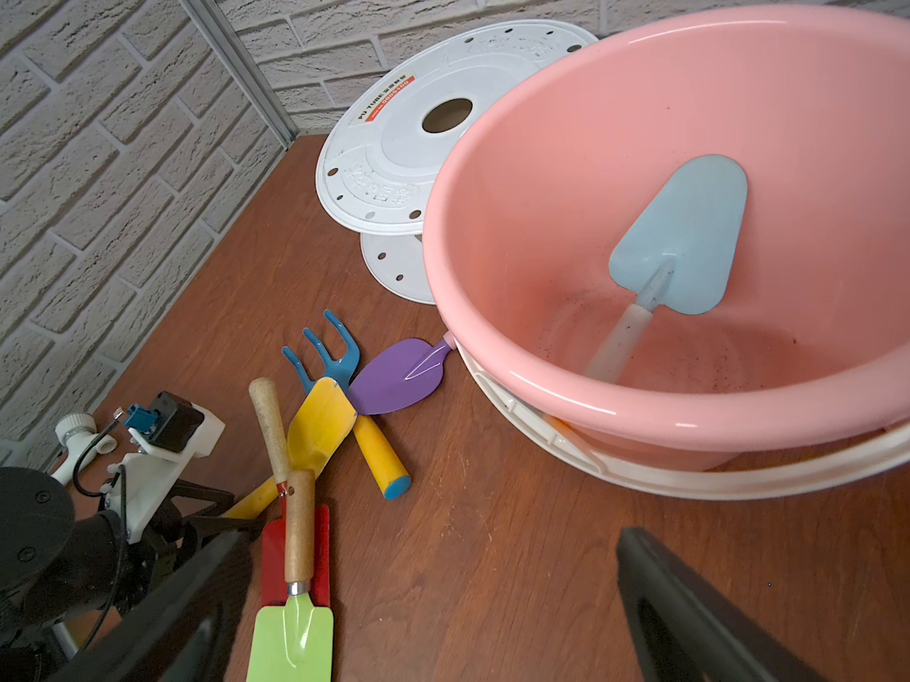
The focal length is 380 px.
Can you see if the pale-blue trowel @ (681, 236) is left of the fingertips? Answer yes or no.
No
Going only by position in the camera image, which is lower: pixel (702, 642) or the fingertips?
Pixel (702, 642)
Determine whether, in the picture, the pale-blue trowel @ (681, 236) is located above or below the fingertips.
Above
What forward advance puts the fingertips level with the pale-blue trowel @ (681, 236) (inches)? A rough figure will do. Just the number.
7
